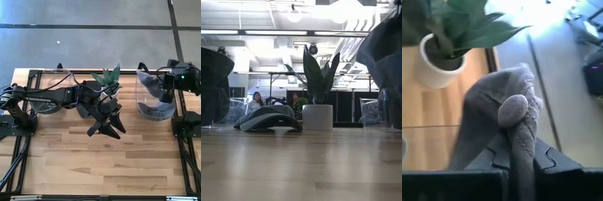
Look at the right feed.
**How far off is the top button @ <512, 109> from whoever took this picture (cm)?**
It's 8.8 centimeters away.

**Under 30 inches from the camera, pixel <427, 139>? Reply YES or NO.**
YES

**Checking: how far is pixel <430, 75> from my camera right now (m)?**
0.358 meters from the camera.

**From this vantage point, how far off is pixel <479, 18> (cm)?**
29.7 centimeters from the camera.

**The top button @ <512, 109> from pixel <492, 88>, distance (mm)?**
Close to 31 millimeters.

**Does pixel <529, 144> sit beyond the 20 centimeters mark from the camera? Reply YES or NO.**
NO

